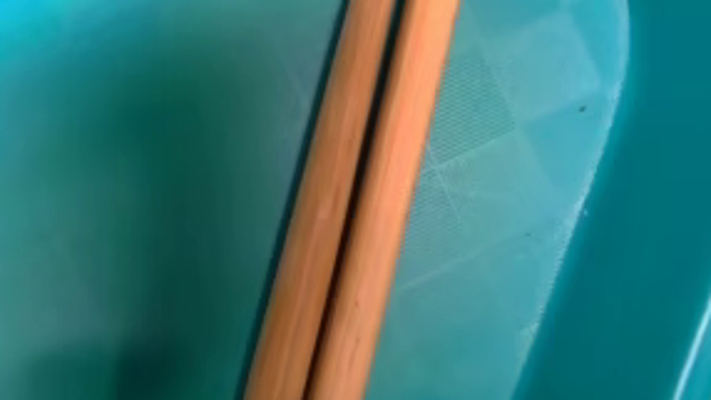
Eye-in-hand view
Say how far pixel [339, 242] is from pixel [660, 371]. Report lengths in millimeters.
41mm

Say how far pixel [490, 329] is from pixel [660, 78]. Report lengths in millimeters.
41mm

Say how far pixel [234, 349] is from pixel [642, 150]. Report lengths in millimeters.
61mm

depth of pixel [660, 78]
Report lengths in millimeters.
118mm

Give me the range from the camera to pixel [660, 371]. Report lengths in millimeters.
106mm

I'd like the distance from the camera to pixel [490, 329]. Report lengths in millimeters.
118mm

